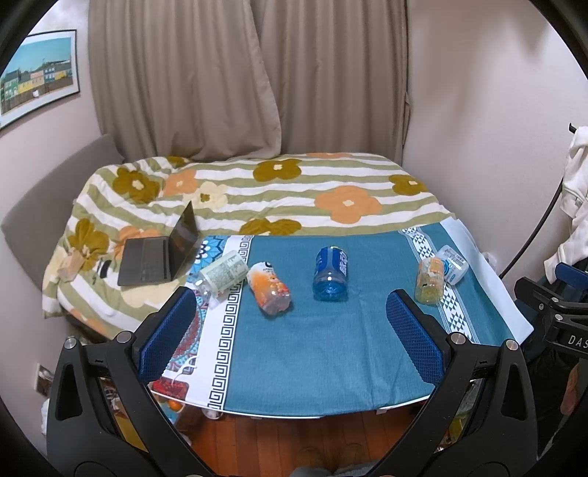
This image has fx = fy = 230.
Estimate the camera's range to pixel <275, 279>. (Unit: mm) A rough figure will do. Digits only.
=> 387
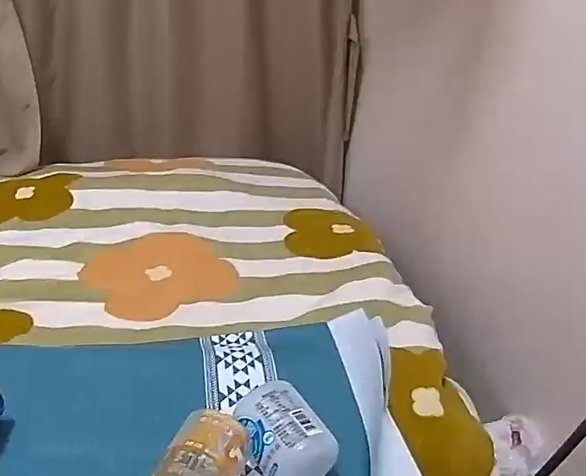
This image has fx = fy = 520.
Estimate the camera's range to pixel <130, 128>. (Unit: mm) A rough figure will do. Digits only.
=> 1503
